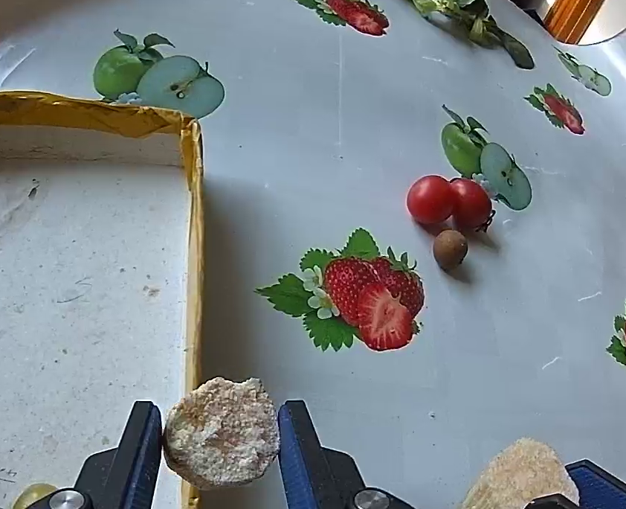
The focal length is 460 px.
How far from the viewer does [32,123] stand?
210 millimetres

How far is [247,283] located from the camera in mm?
226

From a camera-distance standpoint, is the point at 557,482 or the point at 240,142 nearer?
the point at 557,482

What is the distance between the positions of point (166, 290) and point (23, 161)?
119 mm

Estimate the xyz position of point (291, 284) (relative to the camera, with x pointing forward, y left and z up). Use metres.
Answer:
(0.234, 0.011, -0.015)

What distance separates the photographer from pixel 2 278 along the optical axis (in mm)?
182

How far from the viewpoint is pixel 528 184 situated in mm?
353

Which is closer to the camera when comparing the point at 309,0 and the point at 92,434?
the point at 92,434

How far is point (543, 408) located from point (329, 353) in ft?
0.46

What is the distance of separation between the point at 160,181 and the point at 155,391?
0.12 metres

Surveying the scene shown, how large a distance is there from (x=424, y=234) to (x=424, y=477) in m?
0.15

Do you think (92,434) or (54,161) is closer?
(92,434)

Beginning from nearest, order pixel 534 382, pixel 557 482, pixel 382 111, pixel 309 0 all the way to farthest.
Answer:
pixel 557 482 → pixel 534 382 → pixel 382 111 → pixel 309 0

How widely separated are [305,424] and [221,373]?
0.10m

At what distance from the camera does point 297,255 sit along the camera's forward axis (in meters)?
0.24

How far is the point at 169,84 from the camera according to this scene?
28.3cm

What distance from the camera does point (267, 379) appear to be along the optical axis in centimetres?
20.1

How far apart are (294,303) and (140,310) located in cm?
7.6

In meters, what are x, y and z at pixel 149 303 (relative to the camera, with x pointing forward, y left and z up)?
(0.200, 0.075, -0.022)

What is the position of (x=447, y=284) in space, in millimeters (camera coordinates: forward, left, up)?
(268, -81, -17)

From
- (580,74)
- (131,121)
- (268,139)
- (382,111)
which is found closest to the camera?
(131,121)

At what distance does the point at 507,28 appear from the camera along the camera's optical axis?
0.48 meters

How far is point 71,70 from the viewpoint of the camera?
10.49 inches
